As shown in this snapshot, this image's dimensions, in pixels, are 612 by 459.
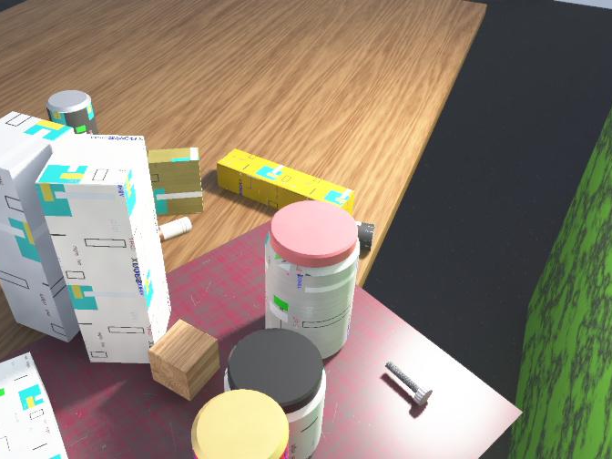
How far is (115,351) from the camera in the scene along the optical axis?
564 millimetres

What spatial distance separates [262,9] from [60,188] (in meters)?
1.021

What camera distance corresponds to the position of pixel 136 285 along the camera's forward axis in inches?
19.90

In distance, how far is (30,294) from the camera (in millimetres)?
562

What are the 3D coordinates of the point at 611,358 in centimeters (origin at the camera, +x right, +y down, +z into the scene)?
(45.9, 19.4, 88.7)

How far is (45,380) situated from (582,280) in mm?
1076

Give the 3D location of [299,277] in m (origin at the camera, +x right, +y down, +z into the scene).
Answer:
(-0.006, 0.042, 0.508)

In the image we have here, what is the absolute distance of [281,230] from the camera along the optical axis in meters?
0.519

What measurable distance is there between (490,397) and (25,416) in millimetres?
412

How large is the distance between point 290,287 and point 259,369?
0.087 metres

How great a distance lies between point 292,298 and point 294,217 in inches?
2.90

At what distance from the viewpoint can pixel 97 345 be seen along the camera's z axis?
0.558 m

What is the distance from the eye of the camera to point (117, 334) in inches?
21.57

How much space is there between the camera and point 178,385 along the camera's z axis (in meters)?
0.540

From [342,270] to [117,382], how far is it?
24.4 cm

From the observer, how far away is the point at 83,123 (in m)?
0.710

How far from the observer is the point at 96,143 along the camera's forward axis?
0.480m

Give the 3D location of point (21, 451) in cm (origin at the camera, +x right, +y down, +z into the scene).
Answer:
(-21.1, 16.5, 43.1)
